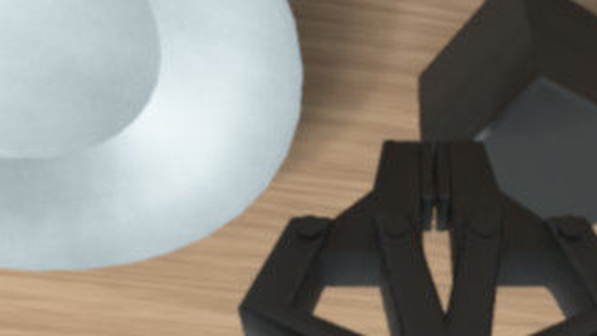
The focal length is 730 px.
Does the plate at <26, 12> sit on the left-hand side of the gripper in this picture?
yes
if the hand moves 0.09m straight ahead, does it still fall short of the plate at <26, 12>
no
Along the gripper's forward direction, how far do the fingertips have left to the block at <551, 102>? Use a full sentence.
Only counting the approach direction, the block at <551, 102> is forward of the fingertip plane by 0.3in.
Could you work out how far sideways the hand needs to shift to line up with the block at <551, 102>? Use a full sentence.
The side-to-side move that centers the gripper on the block at <551, 102> is 1.0in to the right.
